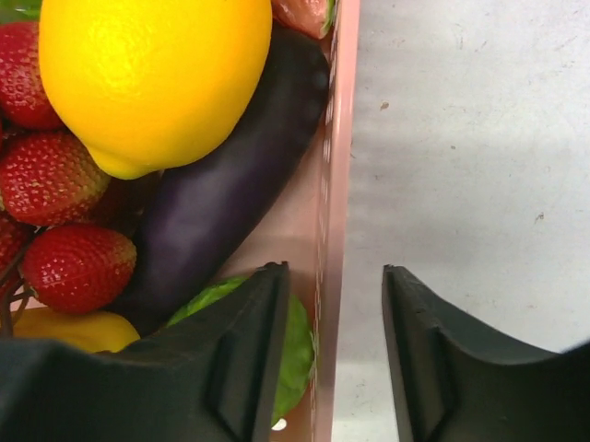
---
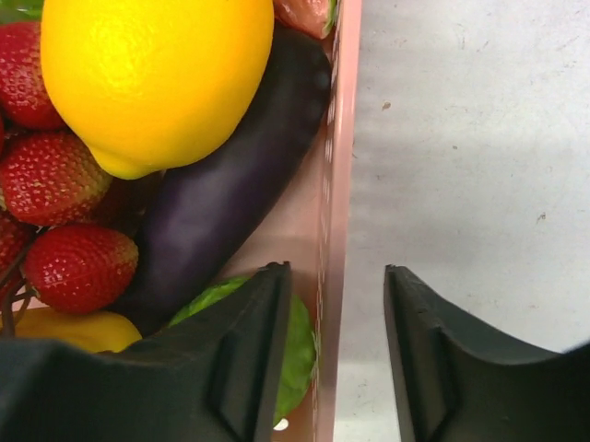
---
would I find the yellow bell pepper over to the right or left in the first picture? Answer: Left
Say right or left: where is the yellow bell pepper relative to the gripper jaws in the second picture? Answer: Left
